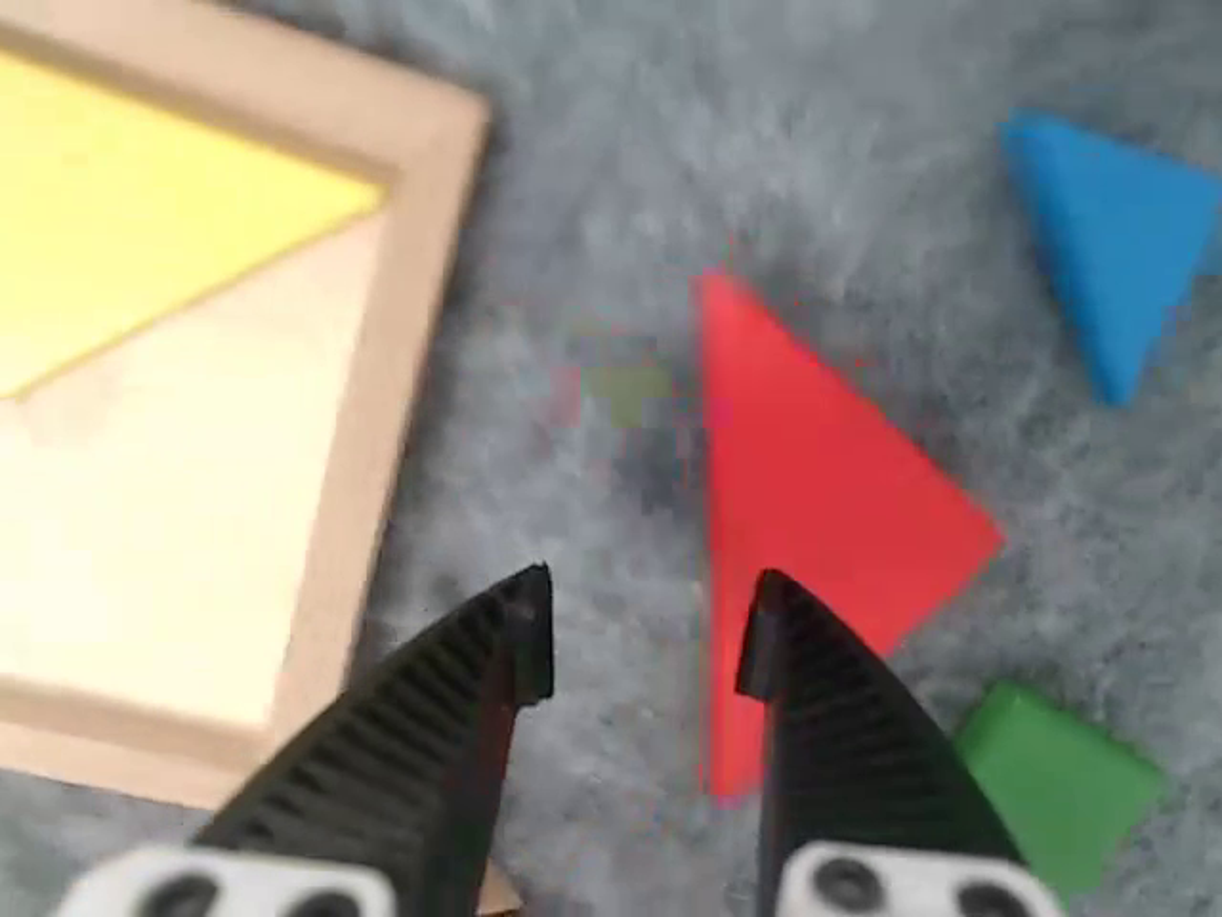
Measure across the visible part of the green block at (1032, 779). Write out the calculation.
Actual span ≈ 3.6 cm
Opposite edges: (961, 729), (1120, 841)
Span in pixels = sqrt((1120 - 961)^2 + (841 - 729)^2) = 194 px
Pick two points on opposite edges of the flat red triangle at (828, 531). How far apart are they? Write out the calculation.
Actual span ≈ 4.7 cm
Opposite edges: (711, 535), (998, 527)
Span in pixels = sqrt((998 - 711)^2 + (535 - 527)^2) = 287 px
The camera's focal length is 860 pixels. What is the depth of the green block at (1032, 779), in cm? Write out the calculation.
Depth = focal length * actual span / span in pixels = 860 * 3.6 / 194 = 16.0 cm
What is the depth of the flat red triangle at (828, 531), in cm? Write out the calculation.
Depth = focal length * actual span / span in pixels = 860 * 4.7 / 287 = 14.1 cm
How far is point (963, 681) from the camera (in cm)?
15.5
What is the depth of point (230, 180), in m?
0.119
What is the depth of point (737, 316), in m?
0.132
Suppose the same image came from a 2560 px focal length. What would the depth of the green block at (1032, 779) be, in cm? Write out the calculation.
Depth = focal length * actual span / span in pixels = 2560 * 3.6 / 194 = 47.5 cm
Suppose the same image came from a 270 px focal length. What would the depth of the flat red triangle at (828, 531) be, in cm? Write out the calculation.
Depth = focal length * actual span / span in pixels = 270 * 4.7 / 287 = 4.4 cm
